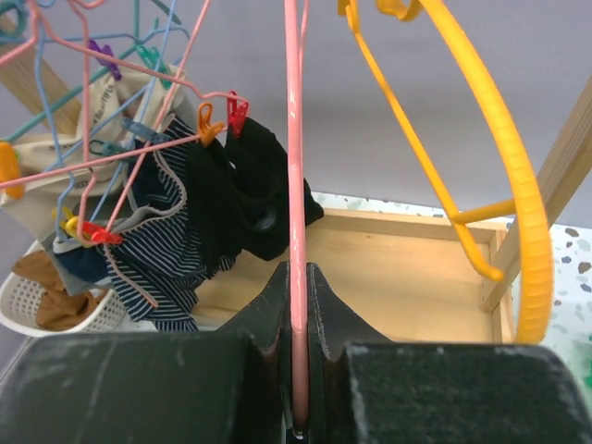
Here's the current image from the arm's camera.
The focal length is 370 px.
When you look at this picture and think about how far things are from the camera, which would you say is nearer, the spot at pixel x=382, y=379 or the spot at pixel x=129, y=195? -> the spot at pixel x=382, y=379
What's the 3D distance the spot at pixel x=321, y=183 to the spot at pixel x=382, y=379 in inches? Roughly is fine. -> 28 in
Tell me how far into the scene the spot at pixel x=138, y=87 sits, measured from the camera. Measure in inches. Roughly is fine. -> 18 in
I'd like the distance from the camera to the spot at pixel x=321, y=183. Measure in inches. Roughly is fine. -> 29 in
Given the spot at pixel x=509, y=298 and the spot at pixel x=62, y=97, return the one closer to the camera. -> the spot at pixel x=62, y=97
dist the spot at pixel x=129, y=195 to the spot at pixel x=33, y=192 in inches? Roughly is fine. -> 4 in
